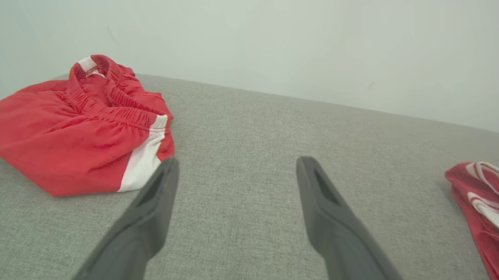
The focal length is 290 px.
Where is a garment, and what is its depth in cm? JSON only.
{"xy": [78, 129], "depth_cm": 23.8}
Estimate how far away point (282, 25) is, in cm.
59.2
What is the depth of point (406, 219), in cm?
25.6
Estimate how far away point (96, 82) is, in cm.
34.3
